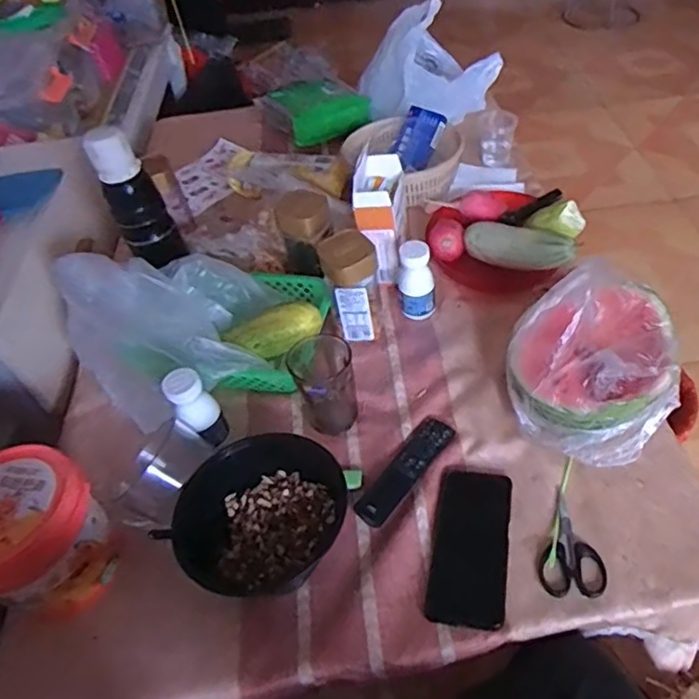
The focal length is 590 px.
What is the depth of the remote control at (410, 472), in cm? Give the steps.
Opposite edges: (443, 421), (362, 520)
True size across the view ~ 14.6 cm
Apparent size = sqrt((443 - 362)**2 + (520 - 421)**2) = 128 px
Distance from the camera = focal length * true size / apparent size = 590 * 14.6 / 128 = 67.3 cm
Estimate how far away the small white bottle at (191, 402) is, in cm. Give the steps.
Opposite edges: (171, 371), (221, 445)
True size across the view ~ 10.3 cm
Apparent size = sqrt((221 - 171)**2 + (445 - 371)**2) = 89 px
Distance from the camera = focal length * true size / apparent size = 590 * 10.3 / 89 = 68.3 cm
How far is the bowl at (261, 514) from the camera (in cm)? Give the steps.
Opposite edges: (317, 442), (204, 589)
True size across the view ~ 19.2 cm
Apparent size = sqrt((317 - 204)**2 + (589 - 442)**2) = 185 px
Distance from the camera = focal length * true size / apparent size = 590 * 19.2 / 185 = 61.2 cm
